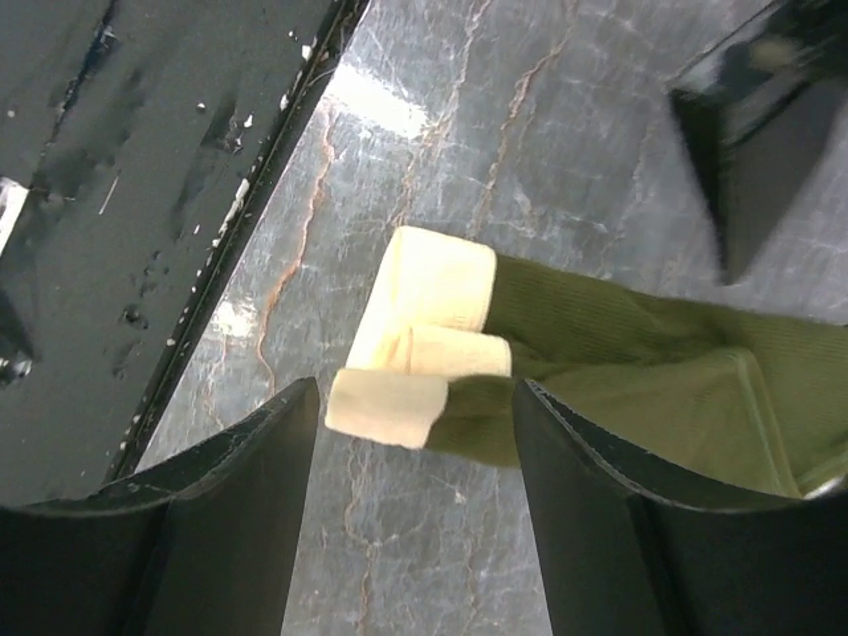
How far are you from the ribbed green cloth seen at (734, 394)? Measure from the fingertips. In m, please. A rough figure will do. 0.15
